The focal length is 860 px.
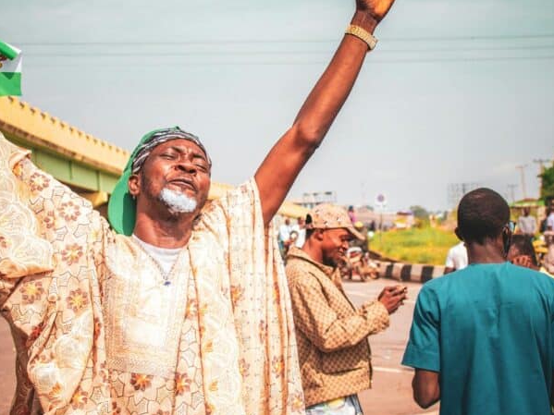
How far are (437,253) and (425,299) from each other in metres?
36.9

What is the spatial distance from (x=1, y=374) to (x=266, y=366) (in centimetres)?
836

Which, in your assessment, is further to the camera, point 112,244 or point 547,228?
point 547,228

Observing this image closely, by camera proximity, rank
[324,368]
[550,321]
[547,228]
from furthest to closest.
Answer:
1. [547,228]
2. [324,368]
3. [550,321]

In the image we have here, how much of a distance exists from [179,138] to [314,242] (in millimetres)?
1792

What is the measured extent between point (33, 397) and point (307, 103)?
141 centimetres

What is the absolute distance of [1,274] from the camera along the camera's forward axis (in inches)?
109

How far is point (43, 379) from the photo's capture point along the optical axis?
2.73m

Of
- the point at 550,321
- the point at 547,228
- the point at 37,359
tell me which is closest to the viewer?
the point at 37,359

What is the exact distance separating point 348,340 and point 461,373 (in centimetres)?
108

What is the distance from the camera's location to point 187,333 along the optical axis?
9.71 feet

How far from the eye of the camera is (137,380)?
2885 millimetres

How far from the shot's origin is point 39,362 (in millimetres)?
2761

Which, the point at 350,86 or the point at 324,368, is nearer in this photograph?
the point at 350,86

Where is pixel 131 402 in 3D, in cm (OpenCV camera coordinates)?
(-49, 66, 287)

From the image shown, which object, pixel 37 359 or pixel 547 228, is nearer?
pixel 37 359

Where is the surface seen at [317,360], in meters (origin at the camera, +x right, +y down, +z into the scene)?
(0.21, 0.79, 4.46)

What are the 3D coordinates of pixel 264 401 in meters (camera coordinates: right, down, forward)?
(-0.04, 0.69, 3.05)

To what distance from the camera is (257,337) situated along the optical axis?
9.95 ft

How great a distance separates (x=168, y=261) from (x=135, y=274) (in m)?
0.14

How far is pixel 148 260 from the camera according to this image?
10.0 ft

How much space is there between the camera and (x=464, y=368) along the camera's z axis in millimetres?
3337

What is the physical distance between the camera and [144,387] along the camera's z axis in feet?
9.46
